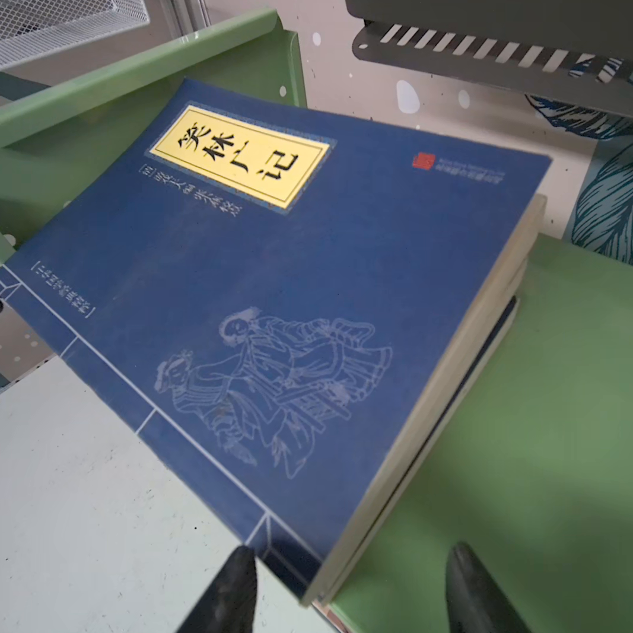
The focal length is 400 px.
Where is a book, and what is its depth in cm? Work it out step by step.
Pixel: (268, 286)
Edge pixels: (150, 447), (456, 139)
Apparent size = sqrt((456 - 150)**2 + (447 - 139)**2) = 434 px
True size ~ 13.6 cm
Distance = focal length * true size / apparent size = 400 * 13.6 / 434 = 12.5 cm
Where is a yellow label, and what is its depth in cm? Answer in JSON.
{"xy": [264, 163], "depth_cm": 16.4}
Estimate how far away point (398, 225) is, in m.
0.130
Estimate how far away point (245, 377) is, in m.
0.122
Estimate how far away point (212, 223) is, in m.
0.157
